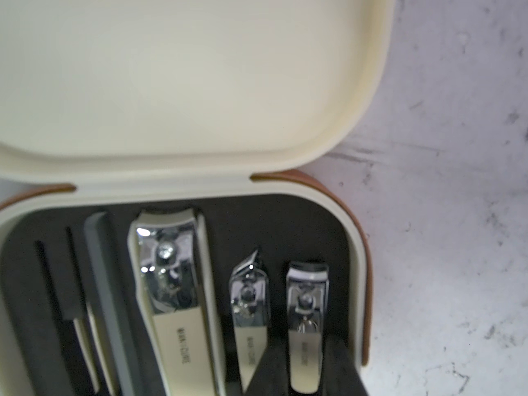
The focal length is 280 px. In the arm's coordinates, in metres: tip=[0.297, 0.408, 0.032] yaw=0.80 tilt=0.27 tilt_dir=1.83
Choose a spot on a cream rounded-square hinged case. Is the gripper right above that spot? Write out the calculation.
Cream rounded-square hinged case: at (153, 62)
Where the gripper would land: (304, 354)
Gap right in the picture ≈ -0.037 m
Gap up in the picture ≈ 0.084 m
Picture right, in the arm's axes = (cos(yaw), sin(yaw)) = (cos(0.80), sin(0.80)) = (0.697, 0.717)
Picture up, in the arm's axes = (-sin(yaw), cos(yaw)) = (-0.717, 0.697)
Move = gap right · picture right + gap up · picture up = -0.037 · (0.697, 0.717) + 0.084 · (-0.717, 0.697) = (-0.086, 0.032) m
Goal = tip + move = (0.297, 0.408) + (-0.086, 0.032) = (0.211, 0.440) m
Distance to move = √((-0.086)² + 0.032²) = 0.092 m
Lined up (within 0.02 m)? 0.092 ≥ 0.02, so no
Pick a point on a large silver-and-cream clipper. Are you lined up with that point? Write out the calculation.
Large silver-and-cream clipper: at (174, 297)
Where the gripper would land: (304, 354)
Gap right in the picture ≈ -0.038 m
Gap up in the picture ≈ 0.027 m
Picture right, in the arm's axes = (cos(yaw), sin(yaw)) = (cos(0.80), sin(0.80)) = (0.697, 0.717)
Picture up, in the arm's axes = (-sin(yaw), cos(yaw)) = (-0.717, 0.697)
Move = gap right · picture right + gap up · picture up = -0.038 · (0.697, 0.717) + 0.027 · (-0.717, 0.697) = (-0.046, -0.008) m
Goal = tip + move = (0.297, 0.408) + (-0.046, -0.008) = (0.251, 0.400) m
Distance to move = √((-0.046)² + (-0.008)²) = 0.047 m
Lined up (within 0.02 m)? 0.047 ≥ 0.02, so no
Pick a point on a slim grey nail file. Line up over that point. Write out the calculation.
Slim grey nail file: at (106, 297)
Where the gripper would land: (304, 354)
Gap right in the picture ≈ -0.056 m
Gap up in the picture ≈ 0.028 m
Picture right, in the arm's axes = (cos(yaw), sin(yaw)) = (cos(0.80), sin(0.80)) = (0.697, 0.717)
Picture up, in the arm's axes = (-sin(yaw), cos(yaw)) = (-0.717, 0.697)
Move = gap right · picture right + gap up · picture up = -0.056 · (0.697, 0.717) + 0.028 · (-0.717, 0.697) = (-0.059, -0.021) m
Goal = tip + move = (0.297, 0.408) + (-0.059, -0.021) = (0.238, 0.387) m
Distance to move = √((-0.059)² + (-0.021)²) = 0.063 m
Lined up already (within 0.02 m)? 0.063 ≥ 0.02, so no
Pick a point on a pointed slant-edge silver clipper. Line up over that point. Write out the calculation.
Pointed slant-edge silver clipper: at (248, 301)
Where the gripper would land: (304, 354)
Gap right in the picture ≈ -0.018 m
Gap up in the picture ≈ 0.023 m
Picture right, in the arm's axes = (cos(yaw), sin(yaw)) = (cos(0.80), sin(0.80)) = (0.697, 0.717)
Picture up, in the arm's axes = (-sin(yaw), cos(yaw)) = (-0.717, 0.697)
Move = gap right · picture right + gap up · picture up = -0.018 · (0.697, 0.717) + 0.023 · (-0.717, 0.697) = (-0.029, 0.003) m
Goal = tip + move = (0.297, 0.408) + (-0.029, 0.003) = (0.268, 0.411) m
Distance to move = √((-0.029)² + 0.003²) = 0.029 m
Lined up already (within 0.02 m)? 0.029 ≥ 0.02, so no
